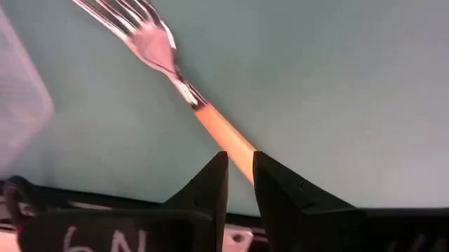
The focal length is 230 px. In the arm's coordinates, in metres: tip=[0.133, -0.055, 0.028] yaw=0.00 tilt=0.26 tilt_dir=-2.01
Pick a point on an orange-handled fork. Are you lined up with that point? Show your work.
Orange-handled fork: pixel (211, 122)
Where the gripper would land: (247, 117)
Error right in the picture ≈ -0.021 m
Error up in the picture ≈ -0.001 m
Picture right, in the arm's axes = (cos(yaw), sin(yaw)) = (cos(0.00), sin(0.00)) = (1.000, 0.000)
Picture up, in the arm's axes = (-sin(yaw), cos(yaw)) = (0.000, 1.000)
Move = error right * picture right + error up * picture up = -0.021 * (1.000, 0.000) + (-0.001) * (0.000, 1.000) = (-0.021, -0.001) m
New position = tip + move = (0.133, -0.055) + (-0.021, -0.001) = (0.112, -0.056) m
Length of the move = sqrt((-0.021)^2 + (-0.001)^2) = 0.021 m
Lined up (within 0.02 m)? 0.021 >= 0.02, so no
